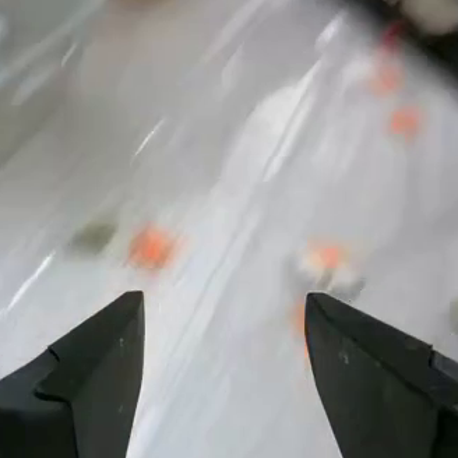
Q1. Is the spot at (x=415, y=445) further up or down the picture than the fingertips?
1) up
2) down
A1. 2) down

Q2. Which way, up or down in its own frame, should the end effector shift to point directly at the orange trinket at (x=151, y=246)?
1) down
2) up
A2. 1) down

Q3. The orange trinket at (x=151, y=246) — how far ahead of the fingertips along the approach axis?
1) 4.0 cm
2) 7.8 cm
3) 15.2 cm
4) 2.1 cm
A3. 3) 15.2 cm

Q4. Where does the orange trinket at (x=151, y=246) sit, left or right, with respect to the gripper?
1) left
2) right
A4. 1) left

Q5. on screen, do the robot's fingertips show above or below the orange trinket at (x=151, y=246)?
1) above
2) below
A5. 2) below

